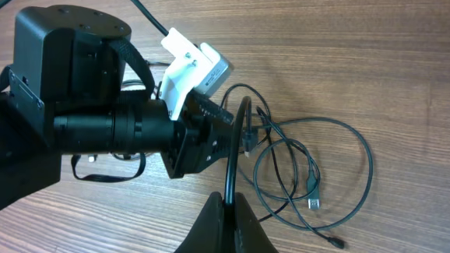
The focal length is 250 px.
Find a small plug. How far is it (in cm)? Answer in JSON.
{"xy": [314, 198], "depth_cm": 32.4}
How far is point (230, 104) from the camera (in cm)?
38.3
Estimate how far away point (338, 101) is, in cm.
34.5
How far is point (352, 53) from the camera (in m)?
0.355
